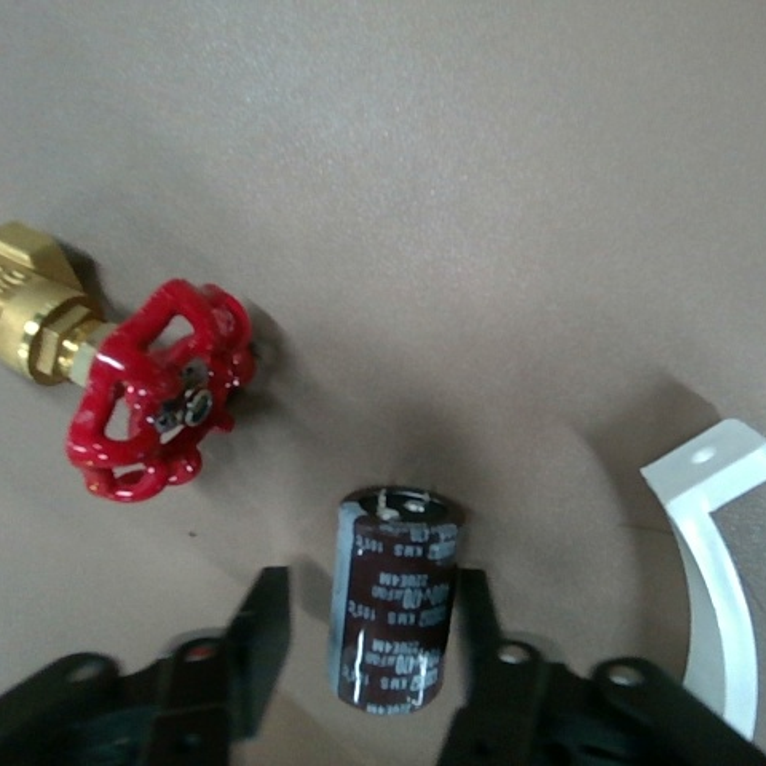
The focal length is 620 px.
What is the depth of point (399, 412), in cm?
15.9
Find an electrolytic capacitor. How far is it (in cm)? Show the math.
Location: (393, 596)
Edges: (384, 713), (402, 487)
Apparent size = √((402 - 384)² + (713 - 487)²) = 227 px
True size ≈ 5.2 cm
Distance = focal length · true size / apparent size = 620 · 5.2 / 227 = 14.2 cm
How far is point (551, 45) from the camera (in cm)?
14.2
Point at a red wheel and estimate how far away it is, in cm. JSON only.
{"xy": [153, 391], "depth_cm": 11.4}
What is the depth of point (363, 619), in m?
0.139
